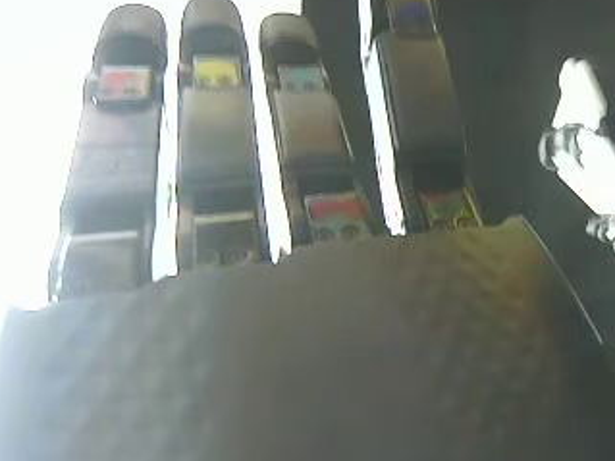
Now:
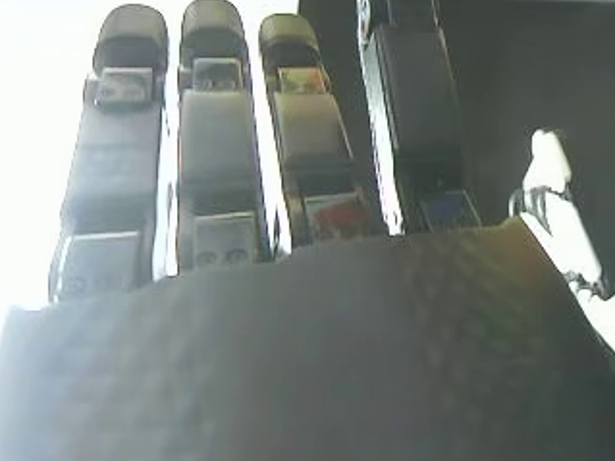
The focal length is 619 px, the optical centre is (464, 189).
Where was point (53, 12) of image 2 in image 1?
out of view
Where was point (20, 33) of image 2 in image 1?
out of view
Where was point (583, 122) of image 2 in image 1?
out of view
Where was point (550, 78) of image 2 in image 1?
out of view
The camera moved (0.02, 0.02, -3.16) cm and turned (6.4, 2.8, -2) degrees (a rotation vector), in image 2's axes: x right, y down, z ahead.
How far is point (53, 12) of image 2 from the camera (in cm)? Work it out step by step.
Same point in image 1: out of view, so can't triangulate
Depth ≈ 40.3 cm
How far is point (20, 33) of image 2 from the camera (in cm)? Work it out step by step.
Same point in image 1: out of view, so can't triangulate
Depth ≈ 39.3 cm
